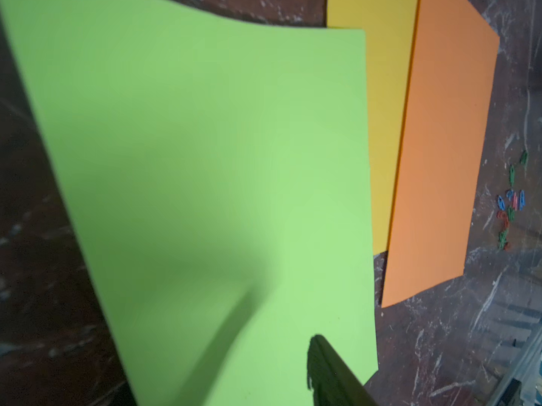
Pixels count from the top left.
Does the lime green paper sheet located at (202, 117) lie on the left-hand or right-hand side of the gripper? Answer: left
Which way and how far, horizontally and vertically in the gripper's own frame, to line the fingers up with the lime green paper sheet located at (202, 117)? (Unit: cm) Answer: left by 1.4 centimeters, up by 7.2 centimeters
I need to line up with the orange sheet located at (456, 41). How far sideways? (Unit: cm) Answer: right by 16.0 centimeters
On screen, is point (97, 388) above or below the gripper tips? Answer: below
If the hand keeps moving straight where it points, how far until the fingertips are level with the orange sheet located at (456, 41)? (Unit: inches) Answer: roughly 6.1 inches
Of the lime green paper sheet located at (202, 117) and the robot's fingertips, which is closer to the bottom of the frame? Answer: the robot's fingertips
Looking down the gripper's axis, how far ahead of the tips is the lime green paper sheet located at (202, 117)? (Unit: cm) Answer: roughly 3.3 centimeters
